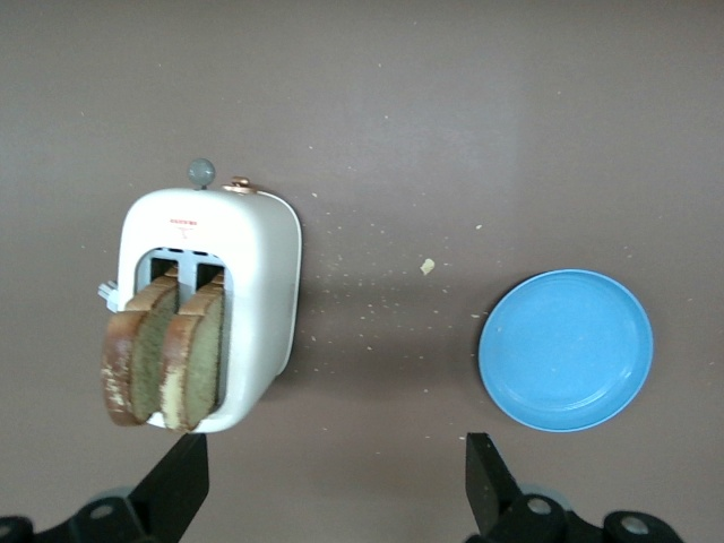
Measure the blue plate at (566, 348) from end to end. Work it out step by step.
Actual size ~ 19.8 cm
Edge pixels: (479, 350), (653, 350)
Apparent size = 653 - 479 = 174 px
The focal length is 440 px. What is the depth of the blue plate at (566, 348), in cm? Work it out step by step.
Distance from the camera = focal length * actual size / apparent size = 440 * 19.8 / 174 = 50.1 cm
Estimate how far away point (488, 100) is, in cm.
48.8
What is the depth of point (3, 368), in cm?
57.6
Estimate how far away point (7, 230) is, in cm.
54.4
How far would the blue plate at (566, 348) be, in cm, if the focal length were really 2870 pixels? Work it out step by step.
Distance from the camera = focal length * actual size / apparent size = 2870 * 19.8 / 174 = 326.6 cm
